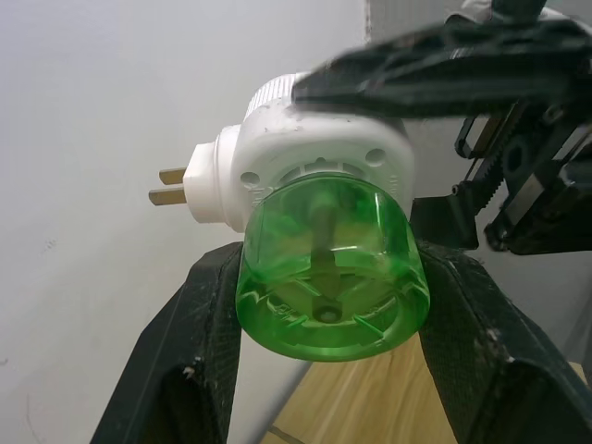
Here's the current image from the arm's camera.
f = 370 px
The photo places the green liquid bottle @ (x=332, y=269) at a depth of 3 inches.
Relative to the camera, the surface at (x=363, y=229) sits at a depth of 3 inches.
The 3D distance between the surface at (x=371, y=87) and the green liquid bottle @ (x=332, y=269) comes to 2 inches.
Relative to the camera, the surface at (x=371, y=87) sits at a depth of 4 inches.
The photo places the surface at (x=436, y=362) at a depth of 3 inches.
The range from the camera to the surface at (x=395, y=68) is 4 inches.
